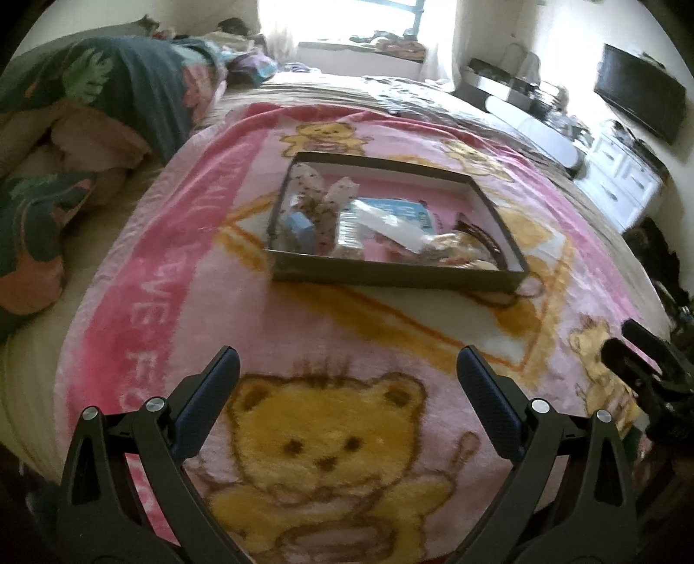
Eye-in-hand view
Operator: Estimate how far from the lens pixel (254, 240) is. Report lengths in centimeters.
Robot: 29.8 centimetres.
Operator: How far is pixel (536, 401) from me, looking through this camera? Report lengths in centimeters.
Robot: 6.4 centimetres.
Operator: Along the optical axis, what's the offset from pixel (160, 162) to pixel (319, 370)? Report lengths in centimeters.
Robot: -14.7 centimetres.
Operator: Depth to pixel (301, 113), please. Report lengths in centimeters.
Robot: 58.1 centimetres.
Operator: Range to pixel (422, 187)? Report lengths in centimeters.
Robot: 41.8 centimetres.
